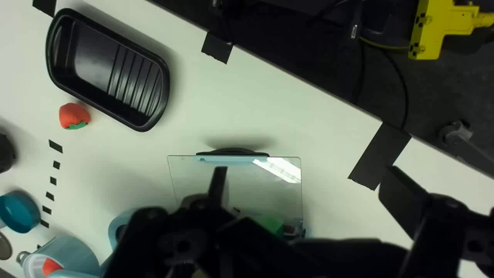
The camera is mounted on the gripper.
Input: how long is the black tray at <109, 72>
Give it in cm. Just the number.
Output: 25
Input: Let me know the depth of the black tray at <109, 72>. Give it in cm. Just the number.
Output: 55
